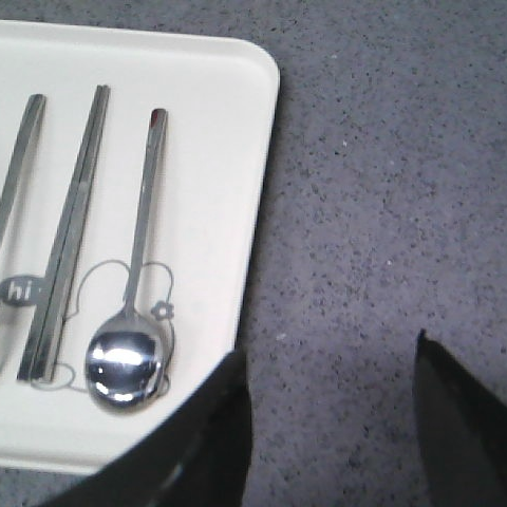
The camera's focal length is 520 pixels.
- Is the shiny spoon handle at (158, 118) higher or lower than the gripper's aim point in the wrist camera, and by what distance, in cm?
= up: 2.8
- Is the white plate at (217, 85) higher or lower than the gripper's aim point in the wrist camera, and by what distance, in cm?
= up: 4.7
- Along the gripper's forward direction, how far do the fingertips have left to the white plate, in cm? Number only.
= 25.3
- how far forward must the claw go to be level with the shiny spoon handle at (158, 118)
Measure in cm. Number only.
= 23.0
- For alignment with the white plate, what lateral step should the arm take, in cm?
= left: 7.3
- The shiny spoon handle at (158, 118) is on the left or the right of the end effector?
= left
